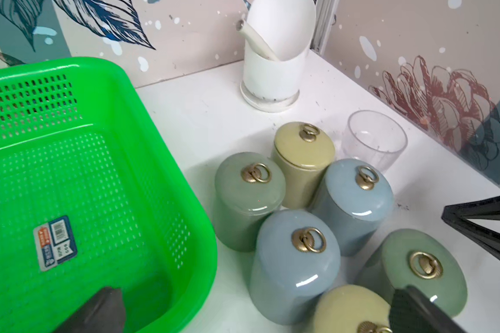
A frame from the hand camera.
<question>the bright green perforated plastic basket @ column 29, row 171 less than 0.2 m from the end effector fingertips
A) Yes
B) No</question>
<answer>B</answer>
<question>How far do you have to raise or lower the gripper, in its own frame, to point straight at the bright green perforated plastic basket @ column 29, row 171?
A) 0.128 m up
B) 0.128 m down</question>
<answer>B</answer>
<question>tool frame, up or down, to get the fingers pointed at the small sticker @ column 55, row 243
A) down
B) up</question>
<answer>A</answer>
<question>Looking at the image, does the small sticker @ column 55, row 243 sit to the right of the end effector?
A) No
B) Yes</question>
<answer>A</answer>
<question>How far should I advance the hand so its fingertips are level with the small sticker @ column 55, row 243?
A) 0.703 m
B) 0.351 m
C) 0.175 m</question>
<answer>C</answer>
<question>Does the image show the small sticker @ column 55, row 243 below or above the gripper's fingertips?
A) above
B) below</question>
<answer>A</answer>
